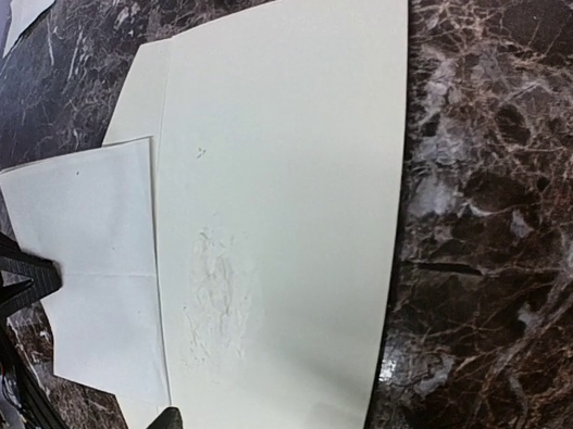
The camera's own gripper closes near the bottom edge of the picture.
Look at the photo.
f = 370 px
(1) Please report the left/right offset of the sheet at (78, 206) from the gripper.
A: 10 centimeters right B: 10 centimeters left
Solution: B
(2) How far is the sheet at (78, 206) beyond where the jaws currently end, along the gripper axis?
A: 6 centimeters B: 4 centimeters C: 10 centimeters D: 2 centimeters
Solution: C
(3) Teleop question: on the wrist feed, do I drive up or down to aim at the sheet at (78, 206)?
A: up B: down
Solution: A
